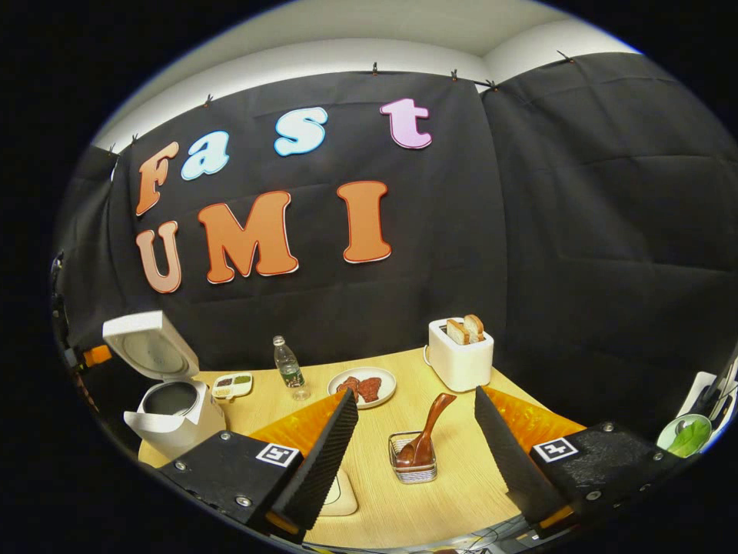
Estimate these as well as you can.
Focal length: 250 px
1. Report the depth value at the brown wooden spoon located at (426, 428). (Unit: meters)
0.303
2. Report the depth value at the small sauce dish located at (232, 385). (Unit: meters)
0.680
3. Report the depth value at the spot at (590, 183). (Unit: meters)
0.461
